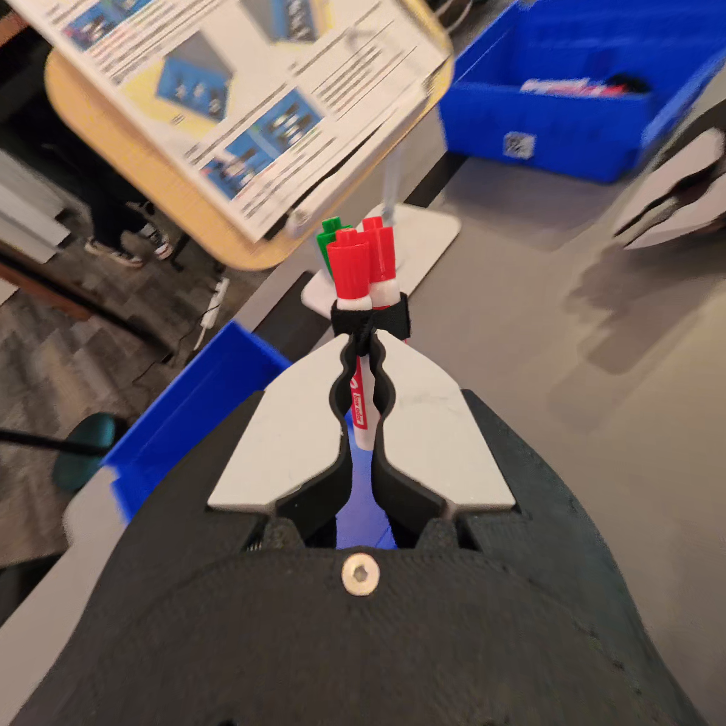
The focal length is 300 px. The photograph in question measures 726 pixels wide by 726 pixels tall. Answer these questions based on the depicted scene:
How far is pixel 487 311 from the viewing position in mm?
377

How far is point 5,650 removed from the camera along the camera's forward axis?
0.440 meters

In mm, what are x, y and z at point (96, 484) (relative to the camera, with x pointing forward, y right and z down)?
(465, -407, 186)

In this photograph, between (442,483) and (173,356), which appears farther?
(173,356)

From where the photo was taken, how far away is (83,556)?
414 millimetres

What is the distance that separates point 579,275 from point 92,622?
17.76 inches

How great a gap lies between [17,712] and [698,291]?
482 mm

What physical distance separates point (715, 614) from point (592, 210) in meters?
0.412

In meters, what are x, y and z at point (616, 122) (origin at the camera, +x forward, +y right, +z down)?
(0.337, 0.280, -0.267)

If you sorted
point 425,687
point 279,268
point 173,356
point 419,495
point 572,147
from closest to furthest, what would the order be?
point 425,687, point 419,495, point 572,147, point 279,268, point 173,356

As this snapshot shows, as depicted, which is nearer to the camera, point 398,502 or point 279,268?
point 398,502

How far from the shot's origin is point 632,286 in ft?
1.087

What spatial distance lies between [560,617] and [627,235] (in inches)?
18.18

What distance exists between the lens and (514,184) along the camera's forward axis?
0.448 m

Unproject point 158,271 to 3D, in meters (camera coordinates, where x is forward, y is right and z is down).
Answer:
(2.106, -1.413, -0.634)

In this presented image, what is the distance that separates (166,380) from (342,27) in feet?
5.557

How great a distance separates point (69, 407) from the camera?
1.764m

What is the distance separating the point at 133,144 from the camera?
0.261 metres

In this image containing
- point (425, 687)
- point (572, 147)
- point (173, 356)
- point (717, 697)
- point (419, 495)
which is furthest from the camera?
point (173, 356)

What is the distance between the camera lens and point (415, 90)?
1.000 ft

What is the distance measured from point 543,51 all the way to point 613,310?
47.0cm

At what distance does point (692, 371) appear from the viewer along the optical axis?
0.282 m

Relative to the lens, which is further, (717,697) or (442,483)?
(717,697)
